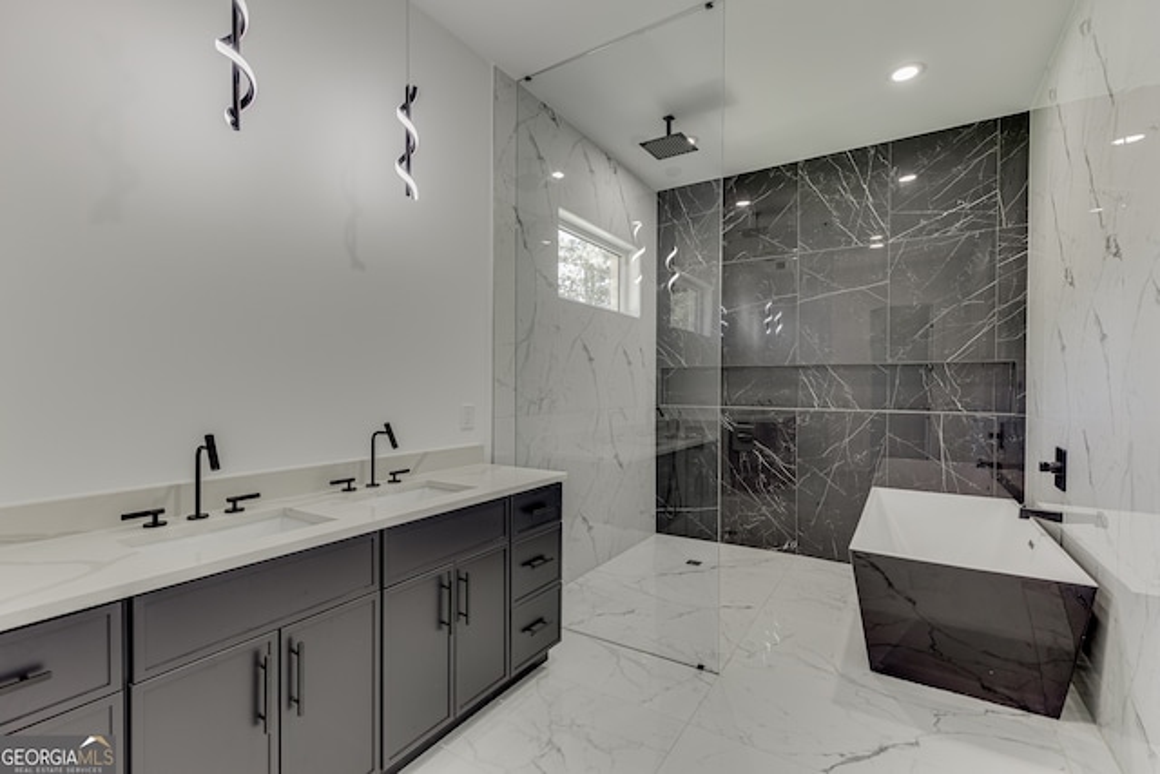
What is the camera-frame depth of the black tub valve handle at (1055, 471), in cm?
253.7
